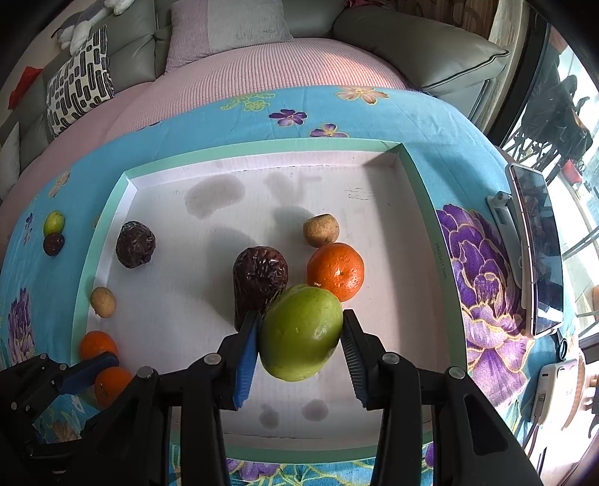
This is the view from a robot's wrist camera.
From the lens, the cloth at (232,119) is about 10 inches away.
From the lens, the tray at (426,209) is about 6 inches away.
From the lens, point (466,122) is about 10 inches away.
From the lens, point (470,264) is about 6 inches away.
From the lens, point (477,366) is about 5 inches away.
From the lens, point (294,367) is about 4 inches away.
